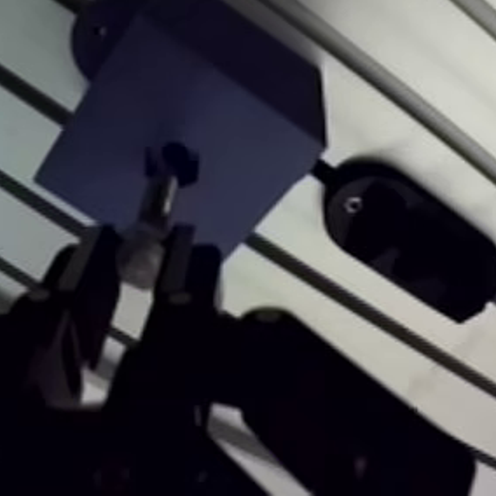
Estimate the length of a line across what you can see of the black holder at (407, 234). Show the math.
Actual size ≈ 4.5 cm
Edge pixels: (378, 271), (433, 195)
Apparent size = √((433 - 378)² + (271 - 195)²) = 94 px
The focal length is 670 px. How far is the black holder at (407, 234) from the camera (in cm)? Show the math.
Distance = focal length · actual size / apparent size = 670 · 4.5 / 94 = 32.1 cm
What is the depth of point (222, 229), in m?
0.235
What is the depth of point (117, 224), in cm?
23.7
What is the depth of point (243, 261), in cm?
33.0
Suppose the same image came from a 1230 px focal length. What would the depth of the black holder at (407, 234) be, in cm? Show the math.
Distance = focal length · actual size / apparent size = 1230 · 4.5 / 94 = 58.9 cm
